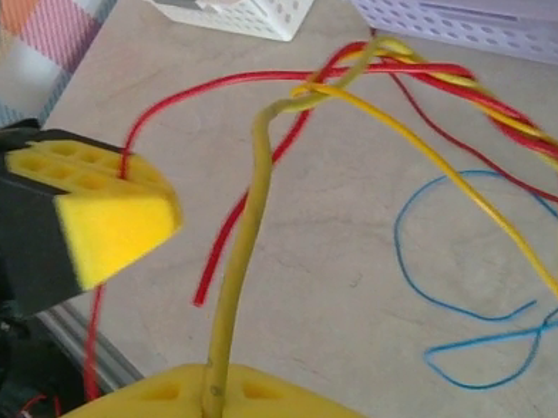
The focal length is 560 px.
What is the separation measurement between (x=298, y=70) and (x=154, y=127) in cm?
17.8

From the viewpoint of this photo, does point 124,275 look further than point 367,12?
Yes

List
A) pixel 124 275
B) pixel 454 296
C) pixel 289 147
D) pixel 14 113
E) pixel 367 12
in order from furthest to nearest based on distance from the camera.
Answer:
pixel 14 113
pixel 124 275
pixel 289 147
pixel 367 12
pixel 454 296

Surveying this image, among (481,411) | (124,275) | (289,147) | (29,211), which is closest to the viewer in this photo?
(29,211)

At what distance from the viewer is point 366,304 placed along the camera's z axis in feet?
1.346

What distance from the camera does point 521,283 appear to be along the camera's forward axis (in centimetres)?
36.5

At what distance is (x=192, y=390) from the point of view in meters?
0.081

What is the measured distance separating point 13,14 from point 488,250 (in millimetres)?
640

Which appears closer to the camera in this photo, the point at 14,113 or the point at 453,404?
the point at 453,404

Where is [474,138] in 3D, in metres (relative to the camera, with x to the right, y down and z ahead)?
(0.136, -0.050, 0.413)

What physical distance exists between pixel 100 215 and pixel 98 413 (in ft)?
0.369

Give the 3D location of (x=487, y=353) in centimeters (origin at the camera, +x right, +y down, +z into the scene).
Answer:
(12.5, 8.7, 36.1)

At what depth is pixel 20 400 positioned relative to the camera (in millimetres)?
497

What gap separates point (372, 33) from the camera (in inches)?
19.25

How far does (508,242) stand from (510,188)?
37mm

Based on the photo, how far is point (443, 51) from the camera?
44.8cm

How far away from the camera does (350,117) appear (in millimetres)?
472

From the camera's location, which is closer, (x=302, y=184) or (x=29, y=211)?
(x=29, y=211)

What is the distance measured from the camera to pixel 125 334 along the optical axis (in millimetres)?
516

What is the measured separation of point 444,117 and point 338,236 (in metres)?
0.118

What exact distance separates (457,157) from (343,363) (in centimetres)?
16.6

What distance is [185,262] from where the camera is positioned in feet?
1.671

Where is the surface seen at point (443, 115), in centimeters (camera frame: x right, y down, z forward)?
(12.0, -7.0, 43.1)
